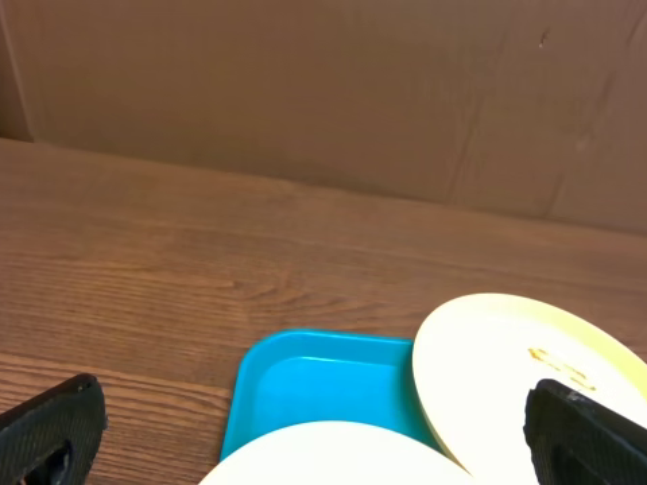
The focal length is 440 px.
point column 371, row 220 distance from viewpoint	54.1 cm.
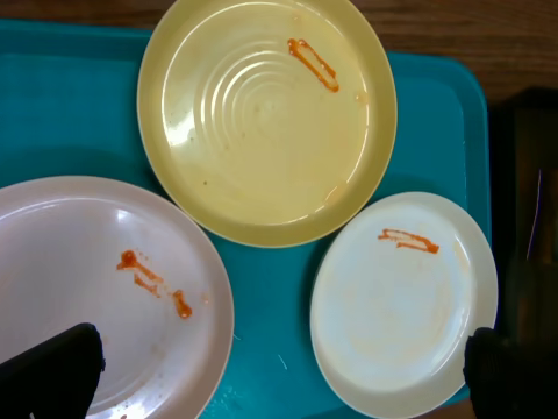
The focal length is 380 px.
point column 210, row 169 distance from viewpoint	26.3 cm.
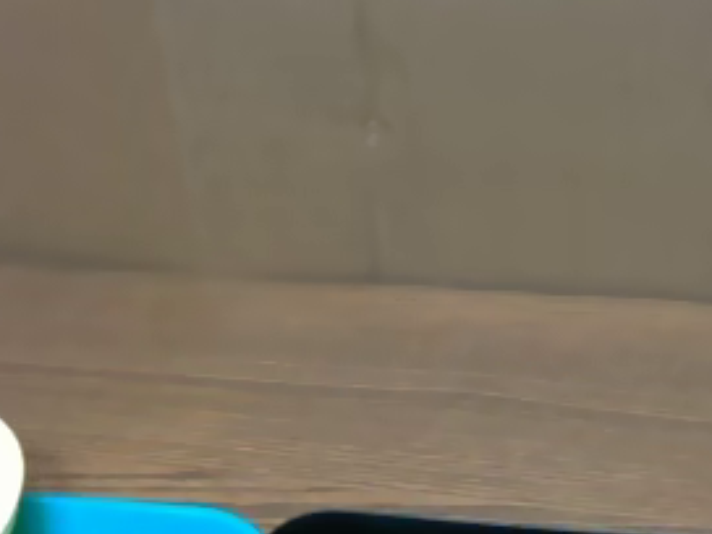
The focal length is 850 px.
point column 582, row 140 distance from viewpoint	56.1 cm.
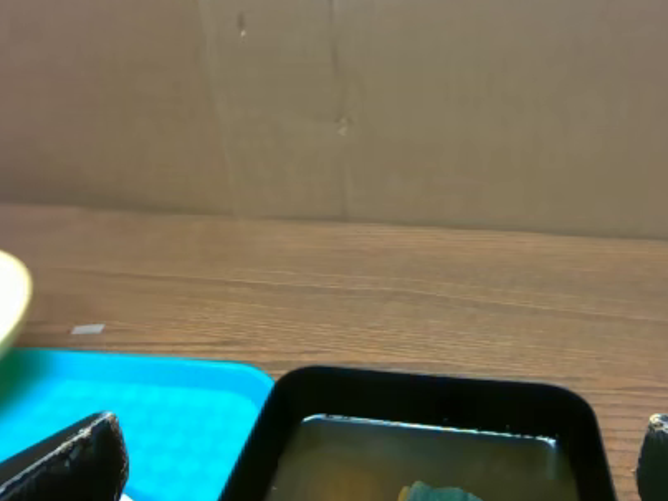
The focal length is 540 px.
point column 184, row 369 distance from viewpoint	39.2 cm.
